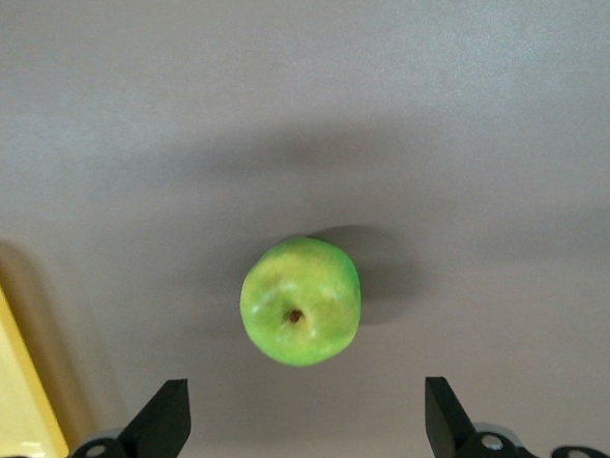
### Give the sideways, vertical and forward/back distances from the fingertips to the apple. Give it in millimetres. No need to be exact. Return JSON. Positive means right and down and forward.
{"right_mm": -8, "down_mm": -15, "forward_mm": 77}

